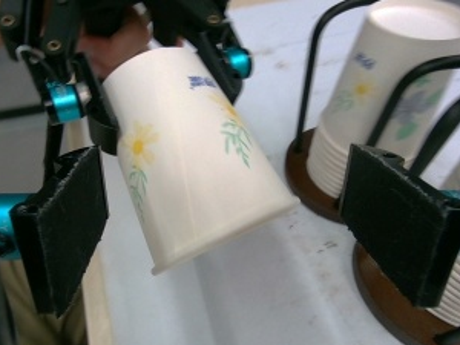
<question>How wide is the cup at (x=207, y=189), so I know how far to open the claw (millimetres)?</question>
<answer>53 millimetres</answer>
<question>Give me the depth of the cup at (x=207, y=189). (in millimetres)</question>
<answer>115 millimetres</answer>
